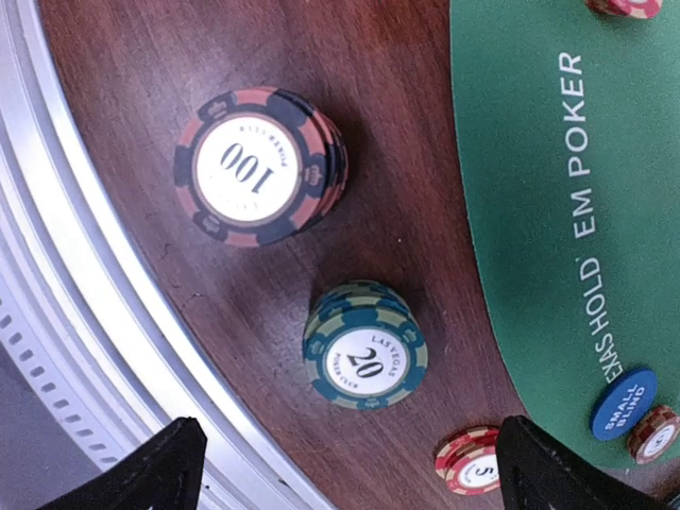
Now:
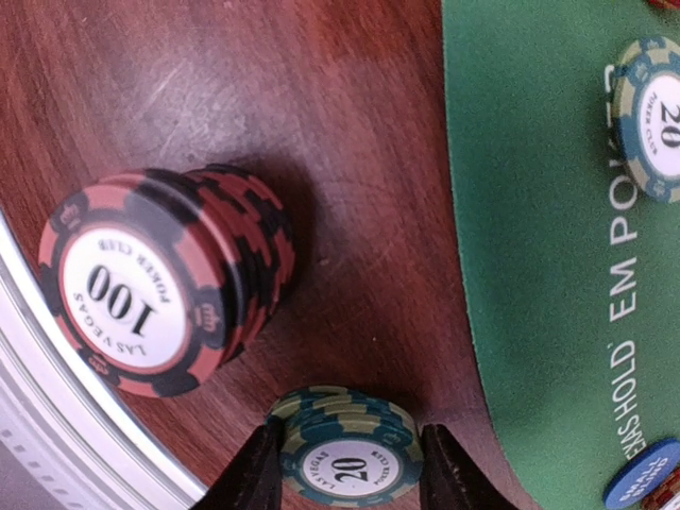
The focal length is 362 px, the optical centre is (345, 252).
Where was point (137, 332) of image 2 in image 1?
[255, 191]
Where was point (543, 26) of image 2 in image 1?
[516, 26]
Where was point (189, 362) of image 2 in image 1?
[292, 211]
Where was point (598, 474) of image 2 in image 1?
[583, 394]
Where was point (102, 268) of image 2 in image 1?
[237, 145]
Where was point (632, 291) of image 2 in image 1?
[591, 215]
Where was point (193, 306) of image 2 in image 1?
[305, 167]
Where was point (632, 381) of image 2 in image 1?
[601, 298]
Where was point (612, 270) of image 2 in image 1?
[572, 196]
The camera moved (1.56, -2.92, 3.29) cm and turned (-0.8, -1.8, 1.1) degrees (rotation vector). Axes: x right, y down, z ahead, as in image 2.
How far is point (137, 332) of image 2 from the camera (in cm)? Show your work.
Match in image 1: (255, 191)
Lens distortion: too large to triangulate
Estimated depth ≈ 5.2 cm
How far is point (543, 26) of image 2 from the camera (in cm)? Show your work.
Match in image 1: (516, 26)
Lens distortion: too large to triangulate
Estimated depth ≈ 6.3 cm
